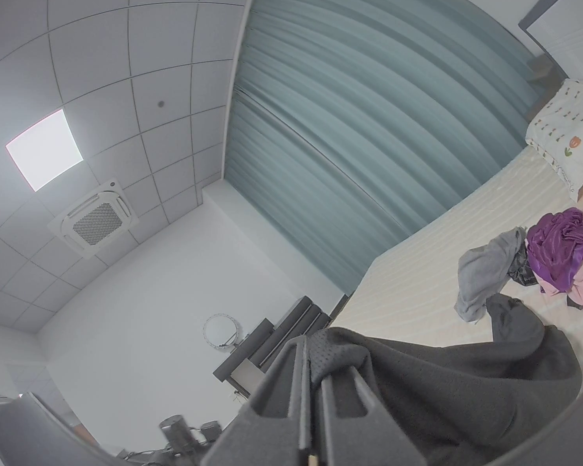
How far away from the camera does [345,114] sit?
1533mm

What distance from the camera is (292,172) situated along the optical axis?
2.34m

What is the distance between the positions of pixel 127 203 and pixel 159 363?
216.1cm

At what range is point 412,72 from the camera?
40.18 inches

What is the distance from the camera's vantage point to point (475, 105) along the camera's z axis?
86.9cm

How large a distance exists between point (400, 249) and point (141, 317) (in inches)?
132.57

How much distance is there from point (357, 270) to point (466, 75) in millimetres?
2350

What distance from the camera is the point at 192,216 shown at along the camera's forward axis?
11.071 feet

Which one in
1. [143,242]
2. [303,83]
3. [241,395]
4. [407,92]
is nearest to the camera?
[407,92]

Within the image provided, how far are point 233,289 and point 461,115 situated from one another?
333.2 centimetres

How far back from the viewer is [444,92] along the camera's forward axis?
96.2cm

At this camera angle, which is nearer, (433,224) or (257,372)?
(433,224)

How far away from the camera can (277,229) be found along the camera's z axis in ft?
10.80

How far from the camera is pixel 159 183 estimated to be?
2411mm

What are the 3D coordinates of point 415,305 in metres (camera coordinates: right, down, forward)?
(0.522, 0.309, 0.742)

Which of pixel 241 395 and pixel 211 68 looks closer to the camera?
pixel 211 68

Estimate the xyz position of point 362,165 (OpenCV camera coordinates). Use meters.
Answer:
(0.633, -0.607, 1.716)

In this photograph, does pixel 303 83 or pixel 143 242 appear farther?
pixel 143 242

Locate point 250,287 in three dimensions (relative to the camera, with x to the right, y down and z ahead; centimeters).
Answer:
(-65.4, 85.7, 310.7)

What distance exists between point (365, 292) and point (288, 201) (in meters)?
1.67

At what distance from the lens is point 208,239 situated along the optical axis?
327.8 centimetres

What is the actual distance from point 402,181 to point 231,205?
257.2cm

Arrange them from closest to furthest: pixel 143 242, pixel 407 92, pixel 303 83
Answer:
pixel 407 92, pixel 303 83, pixel 143 242
